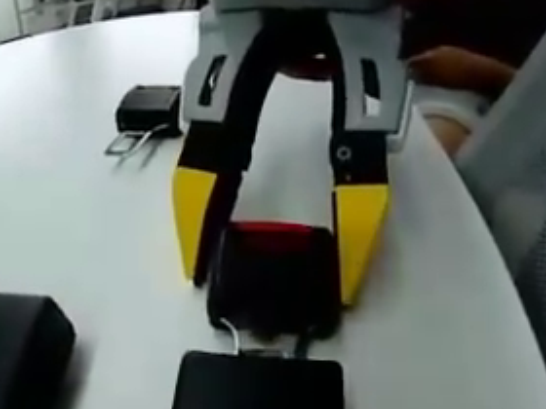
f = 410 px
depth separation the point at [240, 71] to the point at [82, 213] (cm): 3.6
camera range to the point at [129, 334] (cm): 15.5
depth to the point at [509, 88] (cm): 25.4
